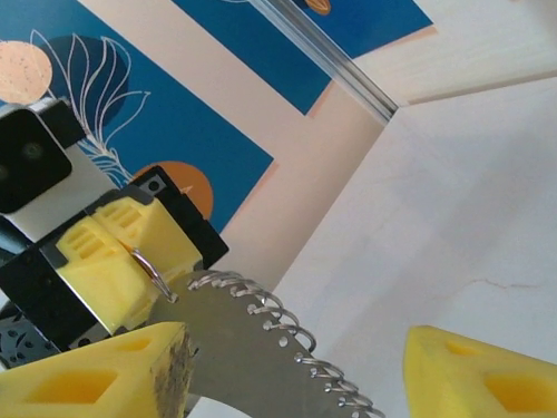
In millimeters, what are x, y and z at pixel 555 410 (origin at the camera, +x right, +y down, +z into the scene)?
(40, 29, 63)

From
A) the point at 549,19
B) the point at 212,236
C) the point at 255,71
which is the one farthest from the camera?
the point at 255,71

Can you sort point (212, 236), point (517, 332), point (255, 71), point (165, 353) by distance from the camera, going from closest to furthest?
1. point (165, 353)
2. point (212, 236)
3. point (517, 332)
4. point (255, 71)

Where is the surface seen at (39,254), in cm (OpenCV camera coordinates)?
(-12.0, 2.3, 22.3)

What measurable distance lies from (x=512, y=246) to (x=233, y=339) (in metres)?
0.367

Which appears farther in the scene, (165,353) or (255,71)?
(255,71)

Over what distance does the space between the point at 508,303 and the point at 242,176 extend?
547mm

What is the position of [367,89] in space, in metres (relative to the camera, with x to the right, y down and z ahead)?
(0.184, -0.247, 0.892)

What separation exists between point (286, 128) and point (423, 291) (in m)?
0.469

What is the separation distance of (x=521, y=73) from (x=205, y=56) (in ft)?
1.744

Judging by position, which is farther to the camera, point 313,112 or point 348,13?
point 313,112

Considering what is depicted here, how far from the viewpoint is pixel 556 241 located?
1.319 feet

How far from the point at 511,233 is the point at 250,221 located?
50.6 centimetres

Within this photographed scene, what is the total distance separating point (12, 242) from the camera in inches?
10.95

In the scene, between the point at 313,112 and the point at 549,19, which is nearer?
the point at 549,19

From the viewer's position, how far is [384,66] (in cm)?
80.5

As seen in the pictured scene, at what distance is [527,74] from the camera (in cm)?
59.2

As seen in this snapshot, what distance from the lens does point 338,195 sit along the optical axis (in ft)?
3.011

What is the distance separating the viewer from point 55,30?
0.724 m

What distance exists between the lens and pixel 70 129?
0.231 meters

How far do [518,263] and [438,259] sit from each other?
10.6 centimetres

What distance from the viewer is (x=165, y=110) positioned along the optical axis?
79.2 cm

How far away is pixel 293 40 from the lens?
33.53 inches
